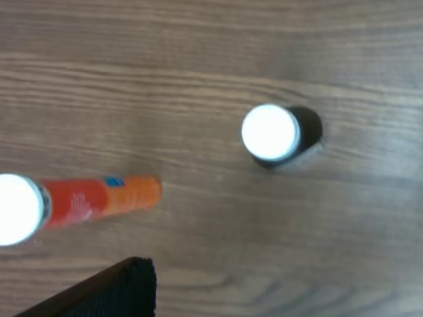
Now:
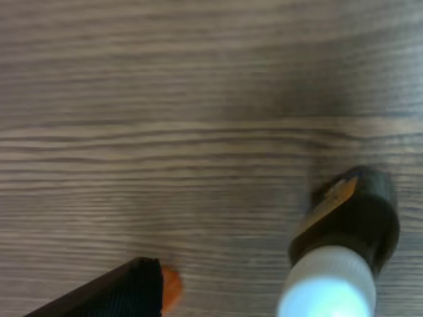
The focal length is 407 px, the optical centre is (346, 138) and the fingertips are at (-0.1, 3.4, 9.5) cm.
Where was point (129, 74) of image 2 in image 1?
[159, 35]
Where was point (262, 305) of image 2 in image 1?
[219, 213]
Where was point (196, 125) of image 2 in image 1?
[199, 75]
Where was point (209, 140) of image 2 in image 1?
[205, 86]
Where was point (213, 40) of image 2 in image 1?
[223, 22]
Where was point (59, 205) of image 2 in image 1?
[82, 120]
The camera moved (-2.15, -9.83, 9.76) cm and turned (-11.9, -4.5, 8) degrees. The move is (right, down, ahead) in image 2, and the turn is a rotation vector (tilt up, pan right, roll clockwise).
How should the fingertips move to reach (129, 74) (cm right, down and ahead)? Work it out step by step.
In image 1: (159, 35)
Lens distortion: small
With the camera's turn undone = (159, 35) rotated by (11.9, 4.5, -8) degrees = (166, -29)
Parallax in y = -29 - 74 = -103 px
Pixels from centre = -29 - 138 = -167 px
Depth = (focal length · move down - pixels from centre · move ahead) / parallax = (407 · (-9.83) - (-167) · 9.76) / (-103) = (-4000.81 - (-1629.92)) / (-103) = -2370.89 / (-103) = 23.0 cm
Right of the camera ≈ -12.4 cm
Down from the camera ≈ -3.7 cm
Offset = (right, down, depth) - fingertips = (-12.4, -3.7, 23.0) - (-0.1, 3.4, 9.5) = (-12.3, -7.1, 13.5) cm
Between the fingers? no
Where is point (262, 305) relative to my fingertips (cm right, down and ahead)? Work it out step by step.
In image 1: (219, 213)
Lens distortion: small
With the camera's turn undone = (219, 213) rotated by (11.9, 4.5, -8) degrees = (261, 141)
Parallax in y = 141 - 305 = -164 px
Pixels from centre = 141 - 138 = 3 px
Depth = (focal length · move down - pixels from centre · move ahead) / parallax = (407 · (-9.83) - 3 · 9.76) / (-164) = (-4000.81 - 29.28) / (-164) = -4030.09 / (-164) = 24.6 cm
Right of the camera = (x - centre x) · depth / focal length = (262 - 346) · 24.6 / 407 = -5.1 cm
Down from the camera = (y - centre y) · depth / focal length = (305 - 138) · 24.6 / 407 = 10.1 cm
Offset = (right, down, depth) - fingertips = (-5.1, 10.1, 24.6) - (-0.1, 3.4, 9.5) = (-5.0, 6.7, 15.1) cm
Between the fingers? no
